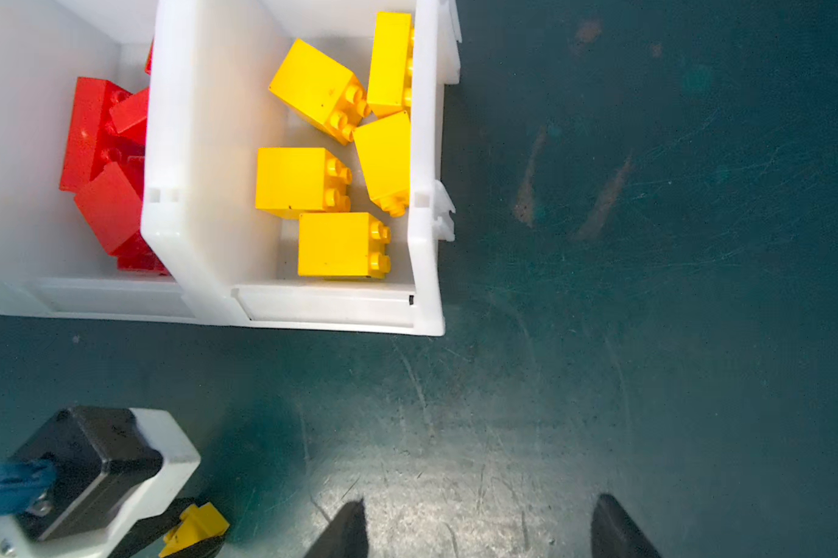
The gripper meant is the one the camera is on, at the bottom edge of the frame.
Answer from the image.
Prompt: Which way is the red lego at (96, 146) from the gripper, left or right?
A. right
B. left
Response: B.

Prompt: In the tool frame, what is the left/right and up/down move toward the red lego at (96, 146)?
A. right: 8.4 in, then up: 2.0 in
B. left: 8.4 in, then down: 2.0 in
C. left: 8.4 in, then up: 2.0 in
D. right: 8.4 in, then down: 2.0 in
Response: C.

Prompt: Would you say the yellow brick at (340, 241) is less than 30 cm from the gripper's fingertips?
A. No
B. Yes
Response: B.

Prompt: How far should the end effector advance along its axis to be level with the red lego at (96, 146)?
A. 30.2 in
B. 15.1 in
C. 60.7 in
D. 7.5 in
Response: D.

